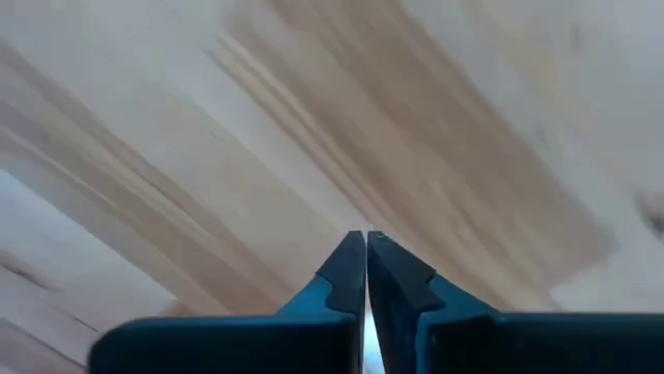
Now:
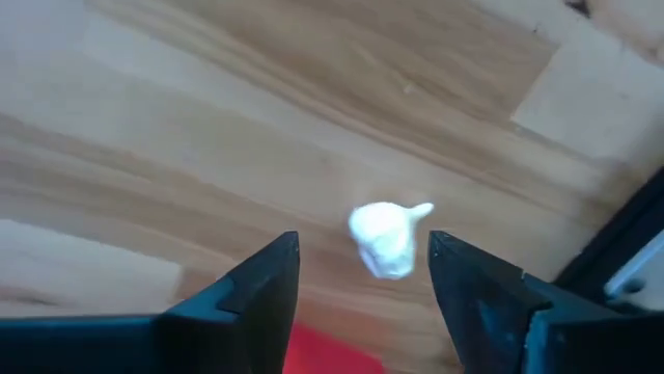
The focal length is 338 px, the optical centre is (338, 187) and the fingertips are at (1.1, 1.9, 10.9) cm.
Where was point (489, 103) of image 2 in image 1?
[533, 269]
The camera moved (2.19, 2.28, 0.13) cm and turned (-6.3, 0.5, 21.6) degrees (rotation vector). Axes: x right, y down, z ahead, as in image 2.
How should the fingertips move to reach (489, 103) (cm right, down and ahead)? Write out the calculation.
Same point in image 1: (533, 269)
Lens distortion: small
With the camera's turn undone = (533, 269) rotated by (6.3, -0.5, -21.6) degrees = (537, 156)
Parallax in y = 156 - 103 = 53 px
Pixels from centre = 156 - 187 = -31 px
Depth = (focal length * move down - pixels from centre * move ahead) / parallax = (338 * 2.28 - (-31) * 0.13) / 53 = (770.64 - (-4.03)) / 53 = 774.67 / 53 = 14.6 cm
Right of the camera = (x - centre x) * depth / focal length = (489 - 338) * 14.6 / 338 = 6.5 cm
Down from the camera = (y - centre y) * depth / focal length = (103 - 187) * 14.6 / 338 = -3.6 cm
From the fingertips = (right, down, depth) - fingertips = (6.5, -3.6, 14.6) - (1.1, 1.9, 10.9) = (5.4, -5.5, 3.7) cm
Would closing now pinch that exact spot? no
